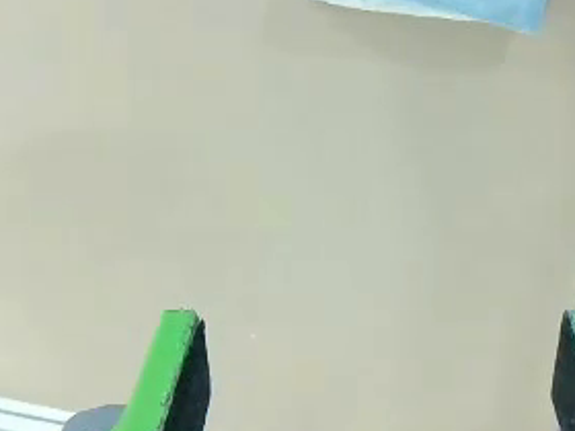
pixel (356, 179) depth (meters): 0.585
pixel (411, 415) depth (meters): 0.631
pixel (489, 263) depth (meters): 0.587
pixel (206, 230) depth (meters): 0.614
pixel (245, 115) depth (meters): 0.585
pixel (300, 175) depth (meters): 0.591
